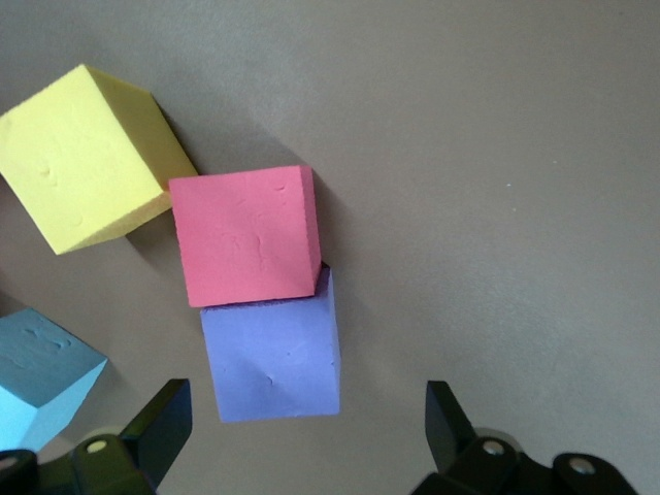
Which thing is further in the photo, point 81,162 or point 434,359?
point 434,359

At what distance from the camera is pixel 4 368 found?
0.678 ft

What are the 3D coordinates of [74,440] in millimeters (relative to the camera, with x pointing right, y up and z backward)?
(-175, -128, -268)

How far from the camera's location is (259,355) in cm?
19.0

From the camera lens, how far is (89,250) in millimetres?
244

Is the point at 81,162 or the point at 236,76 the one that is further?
the point at 236,76

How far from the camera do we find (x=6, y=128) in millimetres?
172

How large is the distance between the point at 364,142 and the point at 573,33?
0.126 m

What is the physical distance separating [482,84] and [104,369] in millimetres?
290

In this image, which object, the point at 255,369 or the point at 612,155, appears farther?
the point at 612,155

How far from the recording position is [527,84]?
0.721 feet

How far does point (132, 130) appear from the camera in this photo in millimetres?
180

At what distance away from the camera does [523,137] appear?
0.740 ft

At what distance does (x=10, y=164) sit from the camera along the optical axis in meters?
0.175

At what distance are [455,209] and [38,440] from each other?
10.80 inches

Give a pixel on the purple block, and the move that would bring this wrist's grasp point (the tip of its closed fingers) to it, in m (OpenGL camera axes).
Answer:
(274, 356), offset (-0.018, 0.013, -0.026)

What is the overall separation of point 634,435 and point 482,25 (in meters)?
0.274

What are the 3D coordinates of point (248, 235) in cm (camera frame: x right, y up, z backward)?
(-3.8, 0.7, -17.9)
